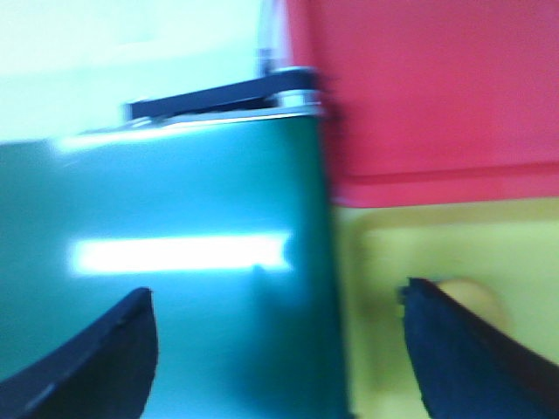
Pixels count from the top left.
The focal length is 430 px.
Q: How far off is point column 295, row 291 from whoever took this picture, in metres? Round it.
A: 0.21 metres
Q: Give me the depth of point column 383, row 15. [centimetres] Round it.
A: 29 centimetres
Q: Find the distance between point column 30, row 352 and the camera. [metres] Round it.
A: 0.22 metres
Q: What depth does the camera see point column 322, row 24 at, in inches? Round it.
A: 12 inches
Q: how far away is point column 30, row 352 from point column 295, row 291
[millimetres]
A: 137 millimetres
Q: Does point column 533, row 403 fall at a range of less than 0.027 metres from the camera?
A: nope
